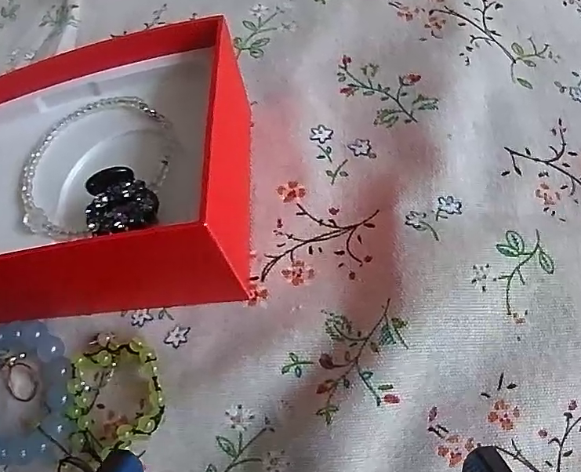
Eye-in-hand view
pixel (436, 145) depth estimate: 18 cm
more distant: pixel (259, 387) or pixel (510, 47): pixel (510, 47)
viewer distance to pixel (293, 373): 16 cm
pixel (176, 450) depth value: 15 cm
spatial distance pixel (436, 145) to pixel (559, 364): 9 cm
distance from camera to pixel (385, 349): 15 cm
